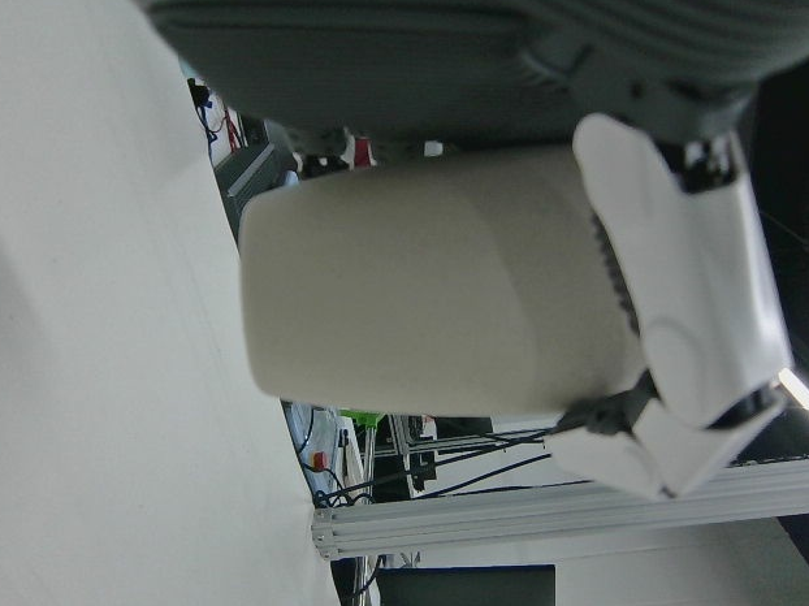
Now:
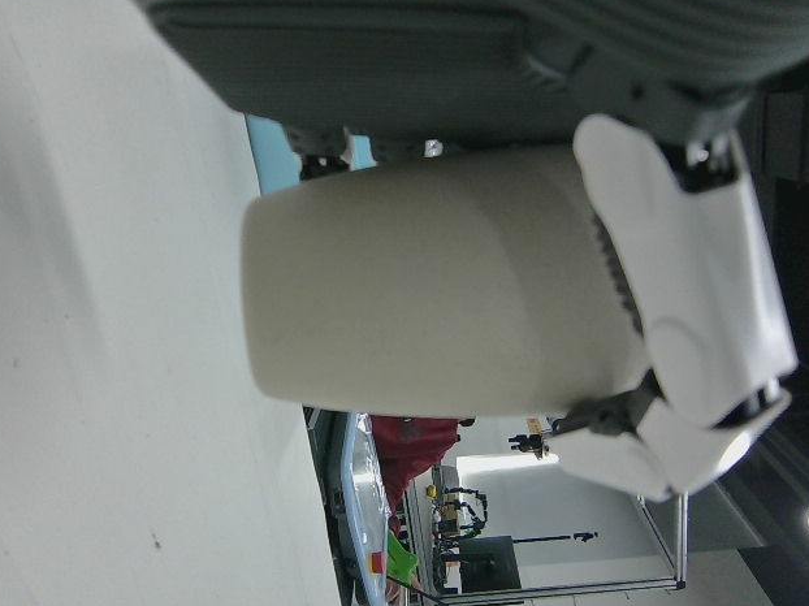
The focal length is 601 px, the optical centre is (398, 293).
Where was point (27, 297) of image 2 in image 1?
out of view
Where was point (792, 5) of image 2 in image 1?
on the gripper
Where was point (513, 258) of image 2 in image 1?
moved
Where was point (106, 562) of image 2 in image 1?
out of view
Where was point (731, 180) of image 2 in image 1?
on the gripper
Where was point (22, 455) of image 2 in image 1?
out of view
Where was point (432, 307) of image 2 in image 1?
moved
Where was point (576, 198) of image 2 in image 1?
moved
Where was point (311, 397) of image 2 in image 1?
moved
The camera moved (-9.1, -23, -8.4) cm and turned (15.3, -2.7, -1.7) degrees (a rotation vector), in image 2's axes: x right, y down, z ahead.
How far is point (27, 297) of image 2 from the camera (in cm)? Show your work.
In image 1: out of view, so can't triangulate
Depth by eye ≈ 23.1 cm
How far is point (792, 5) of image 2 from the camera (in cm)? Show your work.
In image 1: it moves with the camera, so can't triangulate
Depth by eye ≈ 6.2 cm
